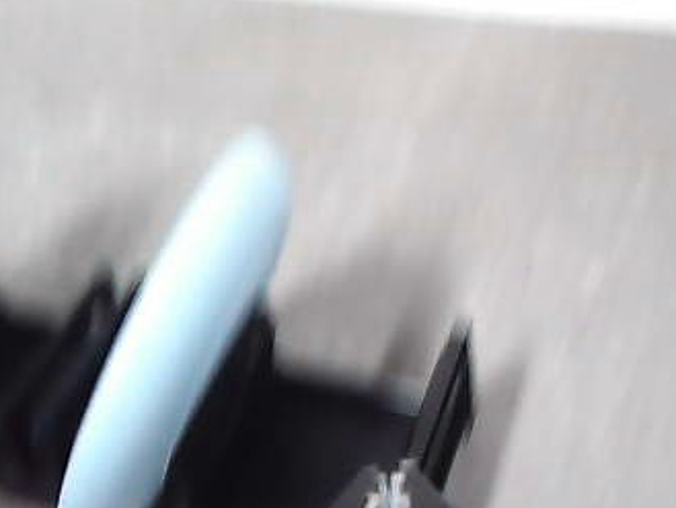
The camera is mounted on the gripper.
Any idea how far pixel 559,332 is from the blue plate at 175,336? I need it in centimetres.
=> 26.7 centimeters
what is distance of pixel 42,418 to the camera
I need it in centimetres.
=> 45.2 centimeters
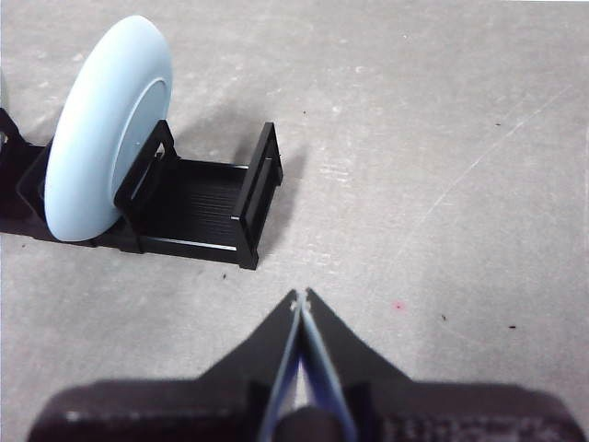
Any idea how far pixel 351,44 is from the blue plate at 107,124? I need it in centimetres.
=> 41.6 centimeters
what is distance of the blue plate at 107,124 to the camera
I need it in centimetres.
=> 28.6 centimeters
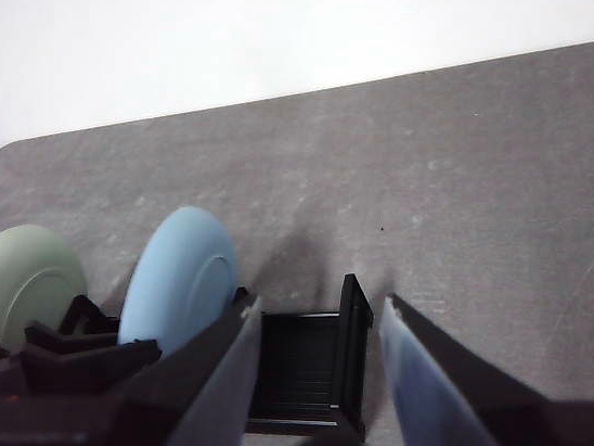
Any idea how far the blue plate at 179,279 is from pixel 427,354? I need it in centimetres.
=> 28.3 centimeters
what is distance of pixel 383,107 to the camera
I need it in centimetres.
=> 69.0 centimeters
